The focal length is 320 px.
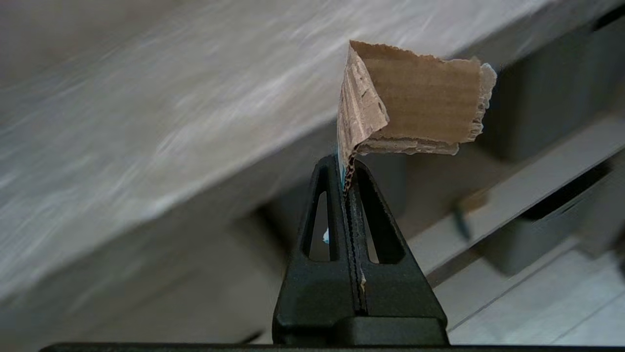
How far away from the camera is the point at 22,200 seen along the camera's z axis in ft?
0.889

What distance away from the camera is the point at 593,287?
0.833m

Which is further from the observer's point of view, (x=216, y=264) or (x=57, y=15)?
(x=57, y=15)

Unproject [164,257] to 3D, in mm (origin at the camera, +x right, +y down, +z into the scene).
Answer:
(-95, 50, 203)

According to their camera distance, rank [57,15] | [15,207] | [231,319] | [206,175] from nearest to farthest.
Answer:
[206,175], [15,207], [231,319], [57,15]

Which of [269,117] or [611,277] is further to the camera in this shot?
[611,277]

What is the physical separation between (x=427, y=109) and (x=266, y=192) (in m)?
0.124

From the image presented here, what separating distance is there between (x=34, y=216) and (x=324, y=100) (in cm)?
24.2

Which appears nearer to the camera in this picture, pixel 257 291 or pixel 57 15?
pixel 257 291

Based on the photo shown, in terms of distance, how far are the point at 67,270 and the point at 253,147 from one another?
5.37 inches

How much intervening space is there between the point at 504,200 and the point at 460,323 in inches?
16.43

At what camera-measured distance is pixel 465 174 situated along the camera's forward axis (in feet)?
2.176

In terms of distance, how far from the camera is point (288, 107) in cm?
23.9

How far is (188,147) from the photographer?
0.246 metres

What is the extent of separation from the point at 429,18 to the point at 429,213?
0.434 m

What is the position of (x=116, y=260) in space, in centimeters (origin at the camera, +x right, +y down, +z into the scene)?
(-11.9, 4.8, 19.1)

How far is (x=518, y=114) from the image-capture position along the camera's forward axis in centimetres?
54.2

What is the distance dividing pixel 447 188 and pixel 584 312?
0.553 m

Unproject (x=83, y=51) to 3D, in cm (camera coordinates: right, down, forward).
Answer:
(-36.3, -20.5, 49.7)

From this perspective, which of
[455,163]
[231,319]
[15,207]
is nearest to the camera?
[15,207]

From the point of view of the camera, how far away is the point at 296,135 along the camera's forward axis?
8.35 inches

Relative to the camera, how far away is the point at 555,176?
60.4 cm

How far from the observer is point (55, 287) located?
0.624ft
